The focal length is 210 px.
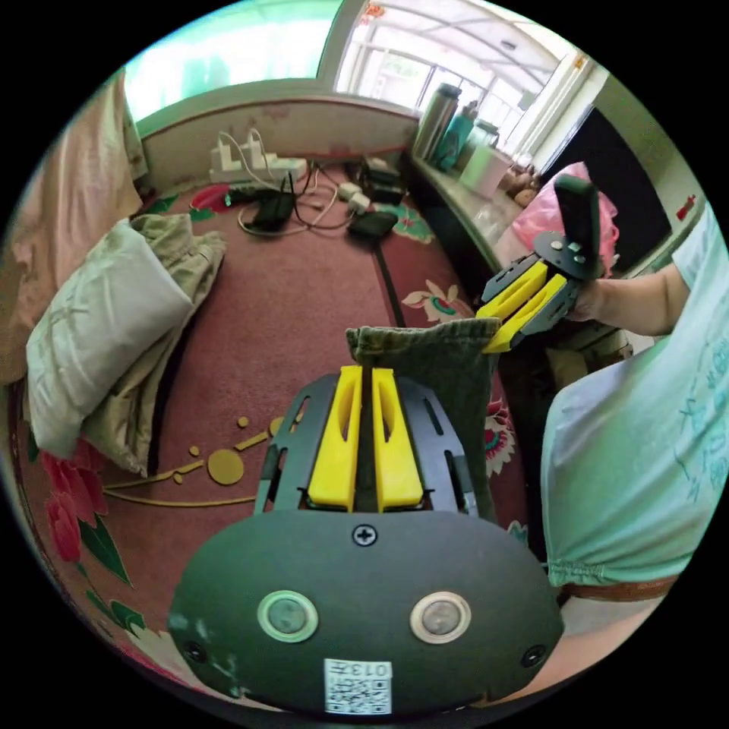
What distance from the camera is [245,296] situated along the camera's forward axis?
0.465 metres

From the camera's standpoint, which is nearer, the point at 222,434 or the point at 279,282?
the point at 222,434

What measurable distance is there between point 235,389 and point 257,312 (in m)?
0.191

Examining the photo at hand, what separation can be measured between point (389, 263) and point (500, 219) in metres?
0.598

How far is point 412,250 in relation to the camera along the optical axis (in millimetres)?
670

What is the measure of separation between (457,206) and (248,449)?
0.972 meters

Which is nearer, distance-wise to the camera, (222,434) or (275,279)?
(222,434)

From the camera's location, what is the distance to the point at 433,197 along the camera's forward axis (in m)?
0.707

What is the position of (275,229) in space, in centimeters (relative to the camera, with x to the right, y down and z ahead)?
(-29.2, -45.1, 55.4)

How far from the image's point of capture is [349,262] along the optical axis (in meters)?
0.573

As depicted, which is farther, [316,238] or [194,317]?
[316,238]

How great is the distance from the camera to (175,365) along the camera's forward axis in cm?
37.3

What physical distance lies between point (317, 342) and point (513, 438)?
0.598 meters

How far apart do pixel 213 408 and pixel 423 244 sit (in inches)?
32.88

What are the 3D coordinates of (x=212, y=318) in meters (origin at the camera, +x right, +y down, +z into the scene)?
(-0.375, -0.129, 0.428)

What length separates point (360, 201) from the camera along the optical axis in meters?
0.615

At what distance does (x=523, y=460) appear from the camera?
0.498 meters

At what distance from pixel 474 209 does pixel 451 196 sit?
10.6 cm

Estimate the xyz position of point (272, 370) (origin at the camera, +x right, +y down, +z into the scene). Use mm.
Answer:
(-200, -2, 429)

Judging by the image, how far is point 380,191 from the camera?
2.290ft

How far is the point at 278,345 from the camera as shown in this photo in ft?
1.470
